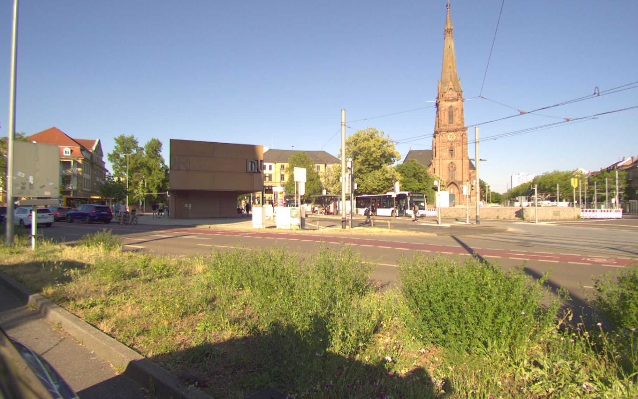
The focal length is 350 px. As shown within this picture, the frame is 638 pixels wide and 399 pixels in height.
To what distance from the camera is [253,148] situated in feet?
119

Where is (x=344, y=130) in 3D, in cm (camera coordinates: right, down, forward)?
(155, -414, 2130)

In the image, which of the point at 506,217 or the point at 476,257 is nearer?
the point at 476,257

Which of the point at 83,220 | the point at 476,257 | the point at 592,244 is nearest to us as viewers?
the point at 476,257

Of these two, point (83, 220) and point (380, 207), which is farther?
point (380, 207)

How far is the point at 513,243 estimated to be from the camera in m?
14.2

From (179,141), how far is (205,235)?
19.0 meters

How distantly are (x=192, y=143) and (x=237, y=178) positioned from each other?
5.45 meters

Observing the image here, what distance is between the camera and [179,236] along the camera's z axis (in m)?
17.3

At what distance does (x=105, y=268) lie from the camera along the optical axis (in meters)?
8.04

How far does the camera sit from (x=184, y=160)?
33.6 meters

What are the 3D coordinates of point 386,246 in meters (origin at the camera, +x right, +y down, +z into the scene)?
(2.46, 1.66, 12.74)

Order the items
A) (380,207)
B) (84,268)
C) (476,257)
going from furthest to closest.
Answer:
(380,207) > (476,257) > (84,268)

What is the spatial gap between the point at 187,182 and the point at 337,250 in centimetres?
2597

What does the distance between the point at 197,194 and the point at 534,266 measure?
3419 cm

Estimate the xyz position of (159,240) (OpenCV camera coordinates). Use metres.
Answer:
(-7.26, 1.78, 15.82)

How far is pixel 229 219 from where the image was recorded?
37.2 m

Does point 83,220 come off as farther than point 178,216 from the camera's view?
No

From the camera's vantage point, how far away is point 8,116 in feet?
38.9

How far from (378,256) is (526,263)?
3903 mm

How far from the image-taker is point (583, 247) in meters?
12.6

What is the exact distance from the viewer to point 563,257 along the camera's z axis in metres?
10.2

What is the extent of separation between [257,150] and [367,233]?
2240cm
